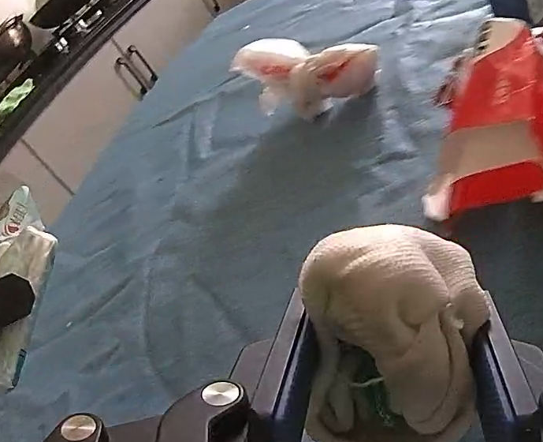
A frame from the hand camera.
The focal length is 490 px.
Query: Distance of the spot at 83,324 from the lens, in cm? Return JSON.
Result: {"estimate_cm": 31.5}
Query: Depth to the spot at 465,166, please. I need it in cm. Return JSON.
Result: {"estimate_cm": 16.0}
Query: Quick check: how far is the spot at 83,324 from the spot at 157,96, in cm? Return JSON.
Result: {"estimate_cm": 32.6}
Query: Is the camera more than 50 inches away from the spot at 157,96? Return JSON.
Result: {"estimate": false}
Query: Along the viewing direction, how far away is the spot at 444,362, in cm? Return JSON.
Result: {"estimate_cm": 9.1}
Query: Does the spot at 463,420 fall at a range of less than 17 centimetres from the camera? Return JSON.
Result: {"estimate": true}
